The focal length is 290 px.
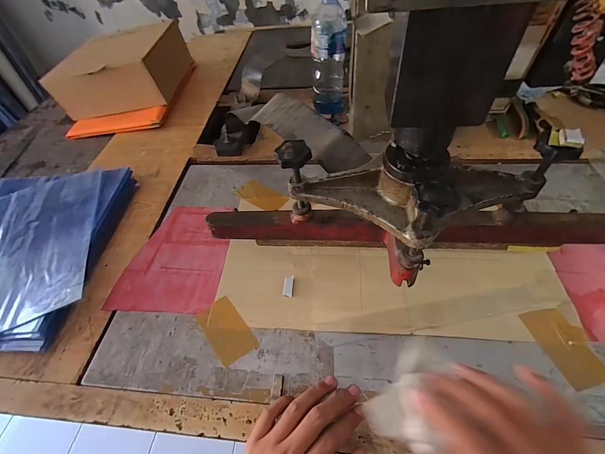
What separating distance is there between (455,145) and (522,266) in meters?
0.269

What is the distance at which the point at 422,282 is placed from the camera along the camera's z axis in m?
0.390

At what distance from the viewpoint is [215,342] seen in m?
0.364

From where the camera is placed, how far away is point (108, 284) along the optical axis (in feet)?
1.420

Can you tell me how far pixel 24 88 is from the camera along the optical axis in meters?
1.675

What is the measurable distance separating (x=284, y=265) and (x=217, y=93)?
0.574m

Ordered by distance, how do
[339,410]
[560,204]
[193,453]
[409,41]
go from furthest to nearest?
1. [193,453]
2. [560,204]
3. [339,410]
4. [409,41]

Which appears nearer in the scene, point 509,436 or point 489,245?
point 509,436

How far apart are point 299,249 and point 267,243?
2.11 inches

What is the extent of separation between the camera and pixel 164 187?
559 mm

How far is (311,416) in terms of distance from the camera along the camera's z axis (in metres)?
0.278

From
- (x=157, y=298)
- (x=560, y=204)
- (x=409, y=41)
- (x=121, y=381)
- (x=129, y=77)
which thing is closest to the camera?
(x=409, y=41)

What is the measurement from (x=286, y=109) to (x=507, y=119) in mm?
457

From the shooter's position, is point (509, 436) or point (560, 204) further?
point (560, 204)

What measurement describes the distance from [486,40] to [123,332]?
474 mm

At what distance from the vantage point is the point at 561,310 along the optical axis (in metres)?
0.349

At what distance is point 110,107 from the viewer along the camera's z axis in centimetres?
69.8

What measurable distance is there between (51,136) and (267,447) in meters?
0.888

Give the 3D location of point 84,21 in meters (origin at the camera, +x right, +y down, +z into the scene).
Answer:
(-1.188, -1.123, 1.586)

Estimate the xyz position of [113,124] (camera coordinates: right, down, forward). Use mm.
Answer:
(-455, -247, 699)

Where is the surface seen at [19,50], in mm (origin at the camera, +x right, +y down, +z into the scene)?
(-1618, -1011, 1663)

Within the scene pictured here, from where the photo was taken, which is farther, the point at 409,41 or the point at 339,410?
the point at 339,410

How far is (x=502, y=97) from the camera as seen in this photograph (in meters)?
0.476
